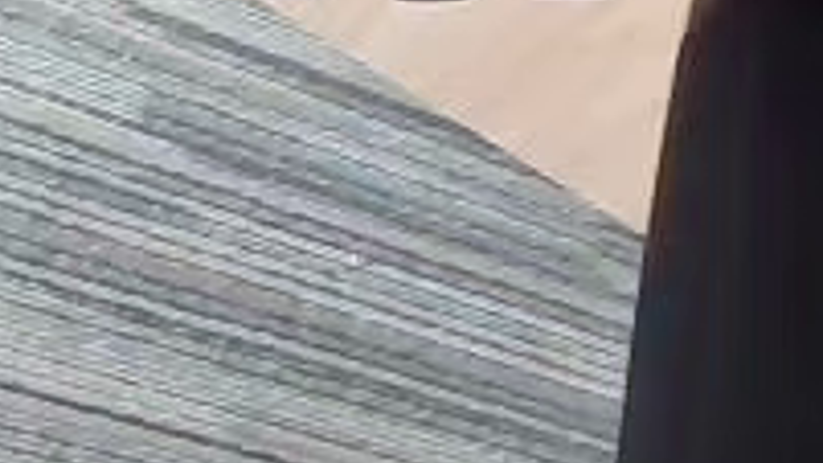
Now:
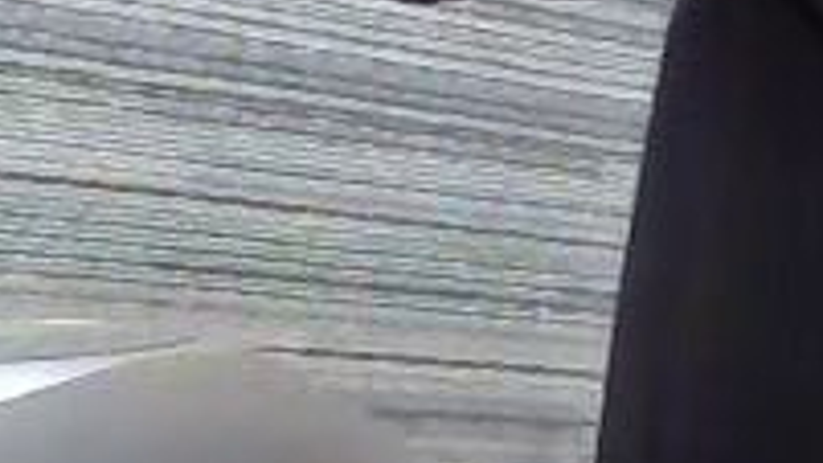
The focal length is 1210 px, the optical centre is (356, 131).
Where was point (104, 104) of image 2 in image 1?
[154, 343]
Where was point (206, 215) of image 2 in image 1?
out of view
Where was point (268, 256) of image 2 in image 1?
out of view
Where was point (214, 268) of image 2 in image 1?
out of view
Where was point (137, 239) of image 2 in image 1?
out of view
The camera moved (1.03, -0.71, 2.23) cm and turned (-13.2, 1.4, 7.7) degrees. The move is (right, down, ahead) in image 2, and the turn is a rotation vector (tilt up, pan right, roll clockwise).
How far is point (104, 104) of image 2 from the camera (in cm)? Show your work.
Same point in image 1: (154, 343)
Lens distortion: small
With the camera's turn undone = (154, 343) rotated by (13.2, -1.4, -7.7) degrees = (138, 90)
Shift in x = 138 − 104 = 34 px
Pixels from centre = 138 − 356 = -218 px
Depth = (focal length × move right − pixels from centre × move ahead) ÷ shift = (1210 × 1.03 − (-218) × 2.23) ÷ 34 = (1246.3 − (-486.14)) ÷ 34 = 1732.44 ÷ 34 = 51.0 cm
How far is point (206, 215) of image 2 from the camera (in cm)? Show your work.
Same point in image 1: out of view, so can't triangulate
Estimated depth ≈ 52.2 cm
